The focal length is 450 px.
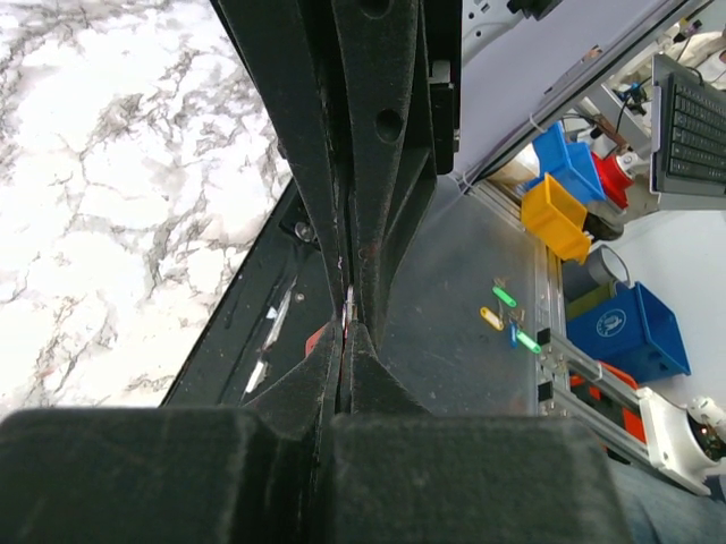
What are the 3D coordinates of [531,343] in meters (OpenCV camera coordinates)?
(0.285, 0.115, 0.762)

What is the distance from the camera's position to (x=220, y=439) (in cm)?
3.4

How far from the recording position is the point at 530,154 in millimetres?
972

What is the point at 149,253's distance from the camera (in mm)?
458

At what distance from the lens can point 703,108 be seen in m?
0.617

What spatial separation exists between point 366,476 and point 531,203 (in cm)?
104.0

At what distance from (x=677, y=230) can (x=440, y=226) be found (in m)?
2.384

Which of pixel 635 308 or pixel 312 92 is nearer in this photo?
pixel 312 92

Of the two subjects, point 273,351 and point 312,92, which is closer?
point 312,92

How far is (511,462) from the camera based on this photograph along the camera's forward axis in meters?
0.031

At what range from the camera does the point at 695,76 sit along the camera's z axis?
1.939 feet

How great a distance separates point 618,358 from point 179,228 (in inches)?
84.56

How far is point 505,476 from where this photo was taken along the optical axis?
30mm

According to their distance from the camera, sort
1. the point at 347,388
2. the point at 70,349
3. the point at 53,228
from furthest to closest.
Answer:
the point at 53,228, the point at 70,349, the point at 347,388

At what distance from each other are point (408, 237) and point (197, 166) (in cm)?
44.3

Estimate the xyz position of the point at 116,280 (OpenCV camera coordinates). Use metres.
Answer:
(-0.241, 0.003, 0.426)

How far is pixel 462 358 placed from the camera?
2.164ft

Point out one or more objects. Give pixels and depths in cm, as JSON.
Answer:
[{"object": "keys", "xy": [348, 305], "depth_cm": 15.6}]
